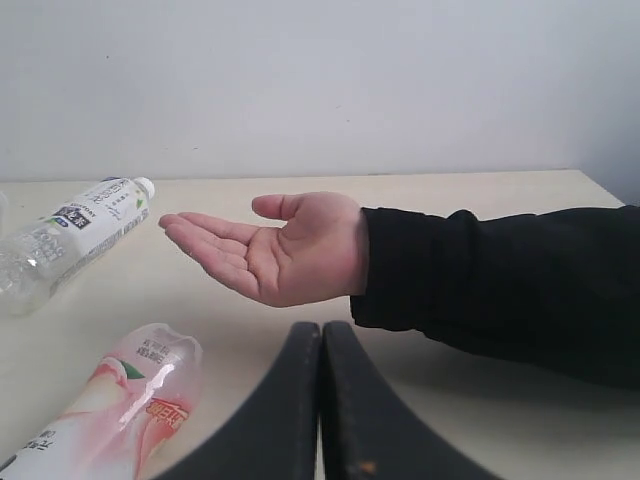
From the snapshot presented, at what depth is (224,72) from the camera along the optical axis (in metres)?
0.60

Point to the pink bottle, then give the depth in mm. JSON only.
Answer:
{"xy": [115, 405], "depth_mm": 264}

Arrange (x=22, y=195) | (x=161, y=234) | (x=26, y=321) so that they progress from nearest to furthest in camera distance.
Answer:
(x=26, y=321)
(x=161, y=234)
(x=22, y=195)

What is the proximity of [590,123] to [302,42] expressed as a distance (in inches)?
15.58

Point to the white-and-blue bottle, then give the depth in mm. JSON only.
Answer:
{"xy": [75, 235], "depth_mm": 455}

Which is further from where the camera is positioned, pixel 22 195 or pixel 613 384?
pixel 22 195

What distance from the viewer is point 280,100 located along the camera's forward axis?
2.039ft

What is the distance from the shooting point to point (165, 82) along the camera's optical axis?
23.73 inches

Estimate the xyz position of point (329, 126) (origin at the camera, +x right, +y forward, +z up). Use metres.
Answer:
(0.014, 0.644, 0.125)

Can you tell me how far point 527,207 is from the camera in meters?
0.61

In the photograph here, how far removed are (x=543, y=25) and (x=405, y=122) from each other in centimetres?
19.1

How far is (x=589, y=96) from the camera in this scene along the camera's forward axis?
2.096ft

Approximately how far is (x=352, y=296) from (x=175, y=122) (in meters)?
0.42

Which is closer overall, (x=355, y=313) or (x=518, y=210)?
(x=355, y=313)

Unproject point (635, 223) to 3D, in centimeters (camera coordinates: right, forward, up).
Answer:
(17.5, 27.5, -0.1)

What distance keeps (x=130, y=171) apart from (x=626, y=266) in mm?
585

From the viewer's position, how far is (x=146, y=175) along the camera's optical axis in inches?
26.35

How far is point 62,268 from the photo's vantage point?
44.2 cm

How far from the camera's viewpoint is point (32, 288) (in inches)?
16.52
